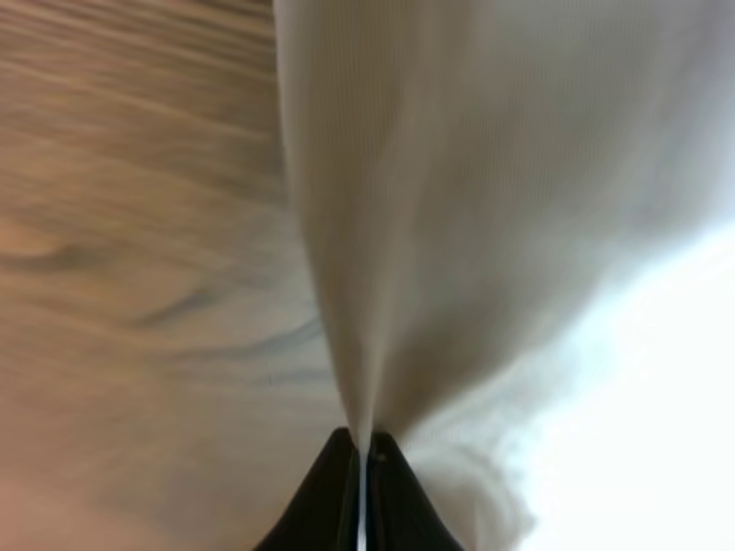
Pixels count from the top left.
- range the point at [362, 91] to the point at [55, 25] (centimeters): 6
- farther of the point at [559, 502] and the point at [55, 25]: point at [559, 502]
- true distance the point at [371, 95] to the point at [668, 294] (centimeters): 8
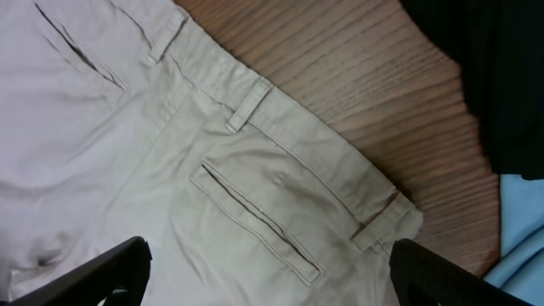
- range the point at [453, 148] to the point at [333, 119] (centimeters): 9
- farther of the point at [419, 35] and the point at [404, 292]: point at [419, 35]
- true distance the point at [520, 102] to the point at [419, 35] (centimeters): 8
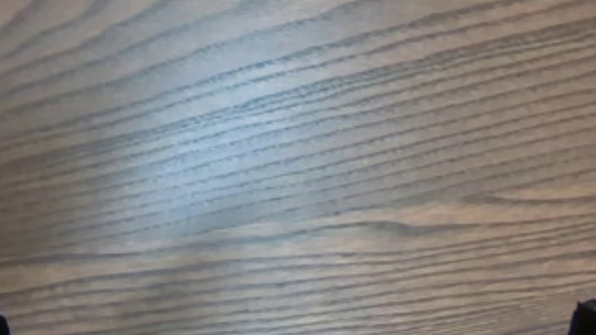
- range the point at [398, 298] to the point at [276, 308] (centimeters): 6
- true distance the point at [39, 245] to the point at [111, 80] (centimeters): 8
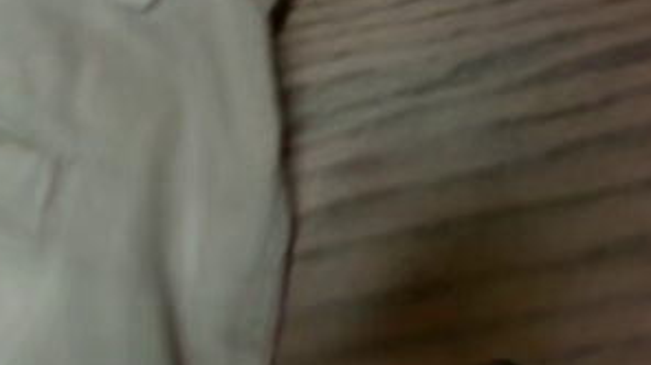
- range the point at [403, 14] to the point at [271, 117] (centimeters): 4
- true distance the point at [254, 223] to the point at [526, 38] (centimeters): 7
